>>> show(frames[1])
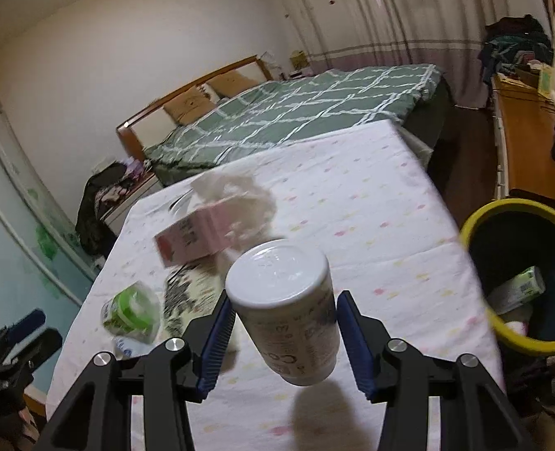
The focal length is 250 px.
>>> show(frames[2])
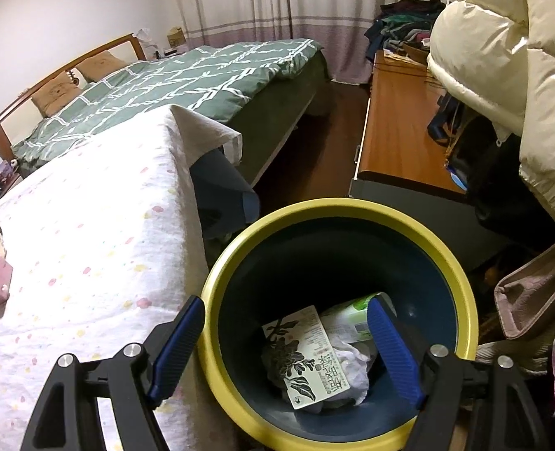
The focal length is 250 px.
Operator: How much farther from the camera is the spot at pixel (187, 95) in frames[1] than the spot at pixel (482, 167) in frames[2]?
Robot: 191.2 cm.
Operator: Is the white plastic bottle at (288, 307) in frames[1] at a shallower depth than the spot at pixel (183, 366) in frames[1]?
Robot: No.
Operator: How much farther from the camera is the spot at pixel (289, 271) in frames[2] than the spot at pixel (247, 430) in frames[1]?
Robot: 13.3 cm.
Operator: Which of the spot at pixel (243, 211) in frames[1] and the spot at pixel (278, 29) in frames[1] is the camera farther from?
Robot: The spot at pixel (278, 29) in frames[1].
